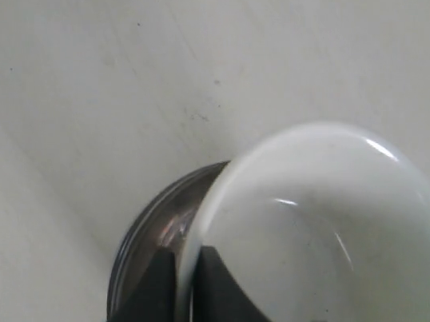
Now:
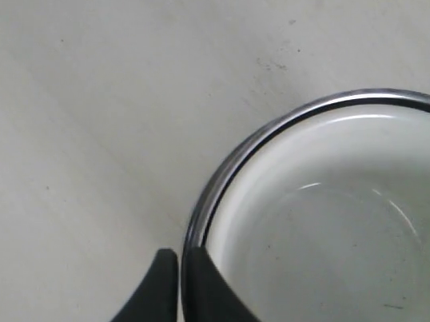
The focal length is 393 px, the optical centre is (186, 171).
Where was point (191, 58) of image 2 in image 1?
[127, 100]
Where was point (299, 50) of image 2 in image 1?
[220, 106]
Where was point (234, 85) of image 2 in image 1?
[162, 129]
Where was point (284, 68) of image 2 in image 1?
[206, 119]
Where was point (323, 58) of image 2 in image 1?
[239, 116]
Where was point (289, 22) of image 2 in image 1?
[215, 82]
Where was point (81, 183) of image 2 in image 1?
[12, 200]
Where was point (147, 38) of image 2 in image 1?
[90, 78]
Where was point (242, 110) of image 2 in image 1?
[167, 151]
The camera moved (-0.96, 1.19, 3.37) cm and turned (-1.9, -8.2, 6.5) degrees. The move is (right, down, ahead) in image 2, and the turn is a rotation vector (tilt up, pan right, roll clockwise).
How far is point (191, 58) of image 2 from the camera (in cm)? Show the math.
In image 1: (127, 100)
Lens distortion: small
Corrected for the turn = (127, 100) rotated by (1.9, 8.2, -6.5) degrees = (175, 91)
Shift in y = 91 - 58 = 33 px
Pixels from centre = 91 - 171 = -80 px
Depth = (focal length * move down - pixels from centre * move ahead) / shift = (393 * 1.19 - (-80) * 3.37) / 33 = (467.67 - (-269.6)) / 33 = 737.27 / 33 = 22.3 cm
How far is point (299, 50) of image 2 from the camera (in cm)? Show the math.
In image 1: (220, 106)
Lens distortion: small
Corrected for the turn = (220, 106) rotated by (1.9, 8.2, -6.5) degrees = (269, 84)
Shift in y = 84 - 50 = 34 px
Pixels from centre = 84 - 171 = -87 px
Depth = (focal length * move down - pixels from centre * move ahead) / shift = (393 * 1.19 - (-87) * 3.37) / 34 = (467.67 - (-293.19)) / 34 = 760.86 / 34 = 22.4 cm
